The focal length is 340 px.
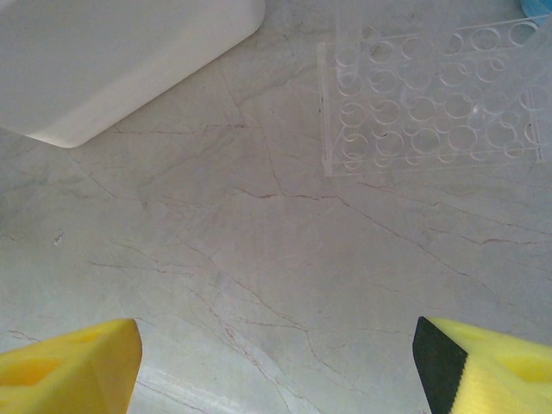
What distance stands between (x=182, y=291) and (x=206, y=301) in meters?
0.018

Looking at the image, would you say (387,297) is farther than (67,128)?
No

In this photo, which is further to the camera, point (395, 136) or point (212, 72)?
point (212, 72)

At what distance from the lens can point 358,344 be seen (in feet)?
0.663

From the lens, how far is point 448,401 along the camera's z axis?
7.6 centimetres

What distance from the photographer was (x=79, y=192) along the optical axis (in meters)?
0.252

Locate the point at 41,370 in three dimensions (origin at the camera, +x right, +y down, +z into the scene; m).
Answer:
(-0.048, 0.034, 0.070)

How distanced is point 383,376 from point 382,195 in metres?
0.108

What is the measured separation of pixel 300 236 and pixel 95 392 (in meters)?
0.159

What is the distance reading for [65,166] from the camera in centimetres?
25.8

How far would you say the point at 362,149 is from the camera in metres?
0.220

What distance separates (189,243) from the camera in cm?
23.1

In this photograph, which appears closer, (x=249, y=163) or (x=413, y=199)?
(x=413, y=199)

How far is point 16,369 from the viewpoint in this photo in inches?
2.72

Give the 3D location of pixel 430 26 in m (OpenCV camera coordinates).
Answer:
(0.108, -0.124, 0.228)

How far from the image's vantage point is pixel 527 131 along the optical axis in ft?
0.673

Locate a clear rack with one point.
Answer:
[431, 103]

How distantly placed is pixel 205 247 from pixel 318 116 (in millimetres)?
118
